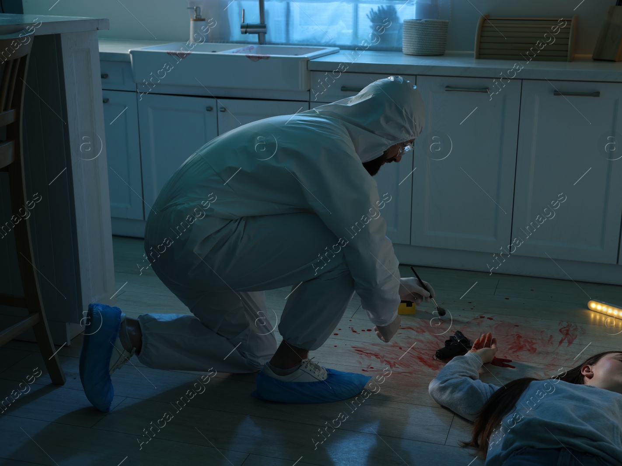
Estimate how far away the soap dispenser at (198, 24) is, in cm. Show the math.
Opposite edges: (196, 6), (199, 42)
Real size ≈ 18.6 cm
Apparent size = √((199 - 196)² + (42 - 6)²) = 36 px
Focal length ≈ 650 px
Depth = focal length · real size / apparent size = 650 · 18.6 / 36 = 335.8 cm
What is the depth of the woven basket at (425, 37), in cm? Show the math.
Opposite edges: (402, 36), (447, 36)
Real size ≈ 20.2 cm
Apparent size = 447 - 402 = 45 px
Depth = focal length · real size / apparent size = 650 · 20.2 / 45 = 291.8 cm
